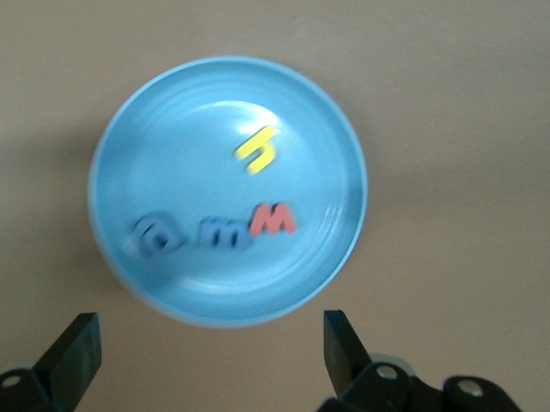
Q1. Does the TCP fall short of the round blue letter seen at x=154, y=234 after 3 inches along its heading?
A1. Yes.

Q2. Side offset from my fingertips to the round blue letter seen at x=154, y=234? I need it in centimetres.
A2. 5 to the left

